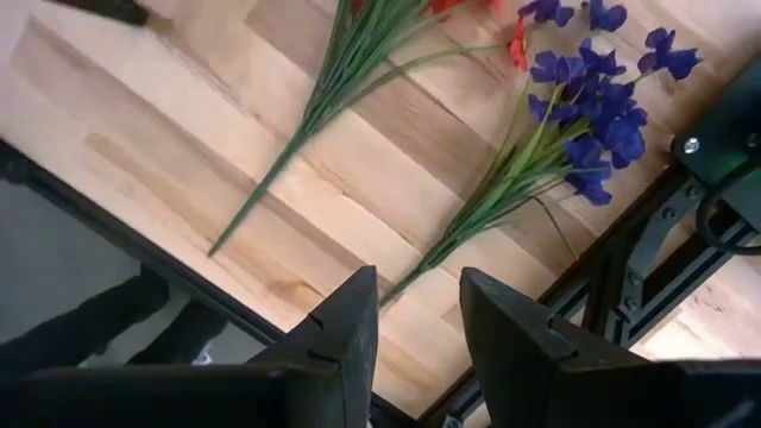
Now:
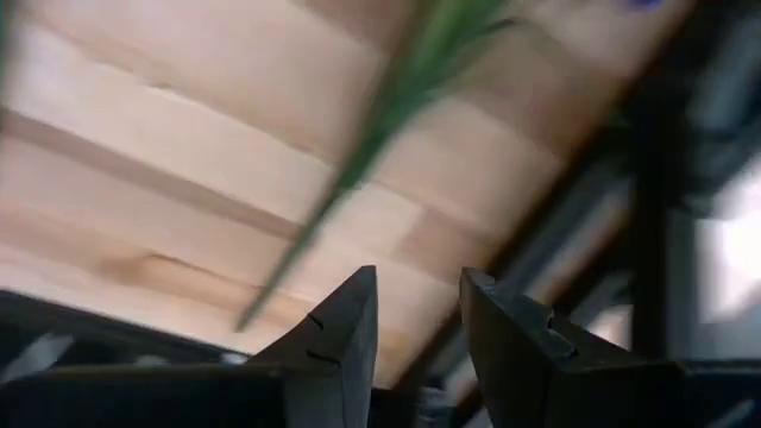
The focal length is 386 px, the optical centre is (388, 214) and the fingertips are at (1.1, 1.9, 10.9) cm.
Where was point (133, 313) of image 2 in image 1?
[274, 317]
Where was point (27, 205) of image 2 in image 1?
[252, 239]
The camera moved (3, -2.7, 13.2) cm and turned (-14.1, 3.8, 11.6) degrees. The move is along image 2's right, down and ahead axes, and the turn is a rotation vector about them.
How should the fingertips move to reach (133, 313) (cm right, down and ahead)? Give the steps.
Same point in image 1: (274, 317)
Lens distortion: small
With the camera's turn undone = (274, 317) rotated by (14.1, -3.8, -11.6) degrees = (264, 244)
Disparity in x = 264 - 133 = 131 px
Pixels from centre = 264 - 388 = -124 px
Depth = (focal length * move right - pixels from centre * move ahead) / disparity = (386 * 3 - (-124) * 13.2) / 131 = (1158 - (-1636.8)) / 131 = 2794.8 / 131 = 21.3 cm
Right of the camera ~ -14.2 cm
Down from the camera ~ 5.5 cm
From the fingertips = (right, down, depth) - fingertips = (-14.2, 5.5, 21.3) - (1.1, 1.9, 10.9) = (-15.3, 3.6, 10.4) cm
Between the fingers? no
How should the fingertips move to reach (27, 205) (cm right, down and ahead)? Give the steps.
Same point in image 1: (252, 239)
Lens distortion: small
With the camera's turn undone = (252, 239) rotated by (14.1, -3.8, -11.6) degrees = (220, 174)
Disparity in x = 220 - 27 = 193 px
Pixels from centre = 220 - 388 = -168 px
Depth = (focal length * move right - pixels from centre * move ahead) / disparity = (386 * 3 - (-168) * 13.2) / 193 = (1158 - (-2217.6)) / 193 = 3375.6 / 193 = 17.5 cm
Right of the camera ~ -16.6 cm
Down from the camera ~ -0.4 cm
From the fingertips = (right, down, depth) - fingertips = (-16.6, -0.4, 17.5) - (1.1, 1.9, 10.9) = (-17.7, -2.3, 6.6) cm
Between the fingers? no
